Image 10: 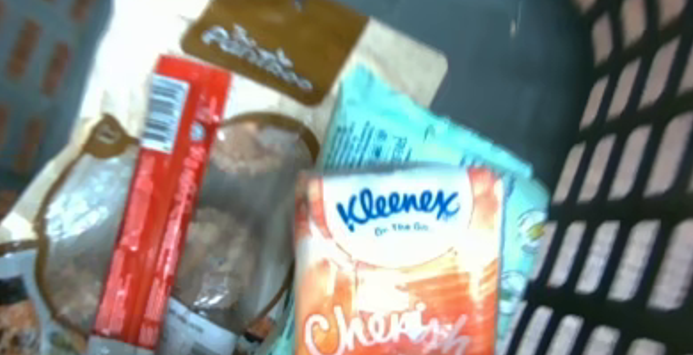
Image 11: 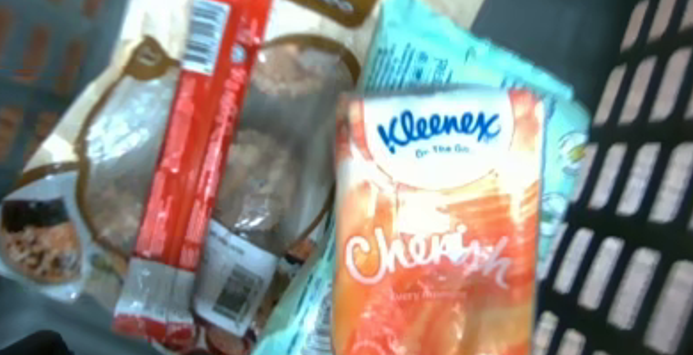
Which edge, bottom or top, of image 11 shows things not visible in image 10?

bottom

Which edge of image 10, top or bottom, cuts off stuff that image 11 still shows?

bottom

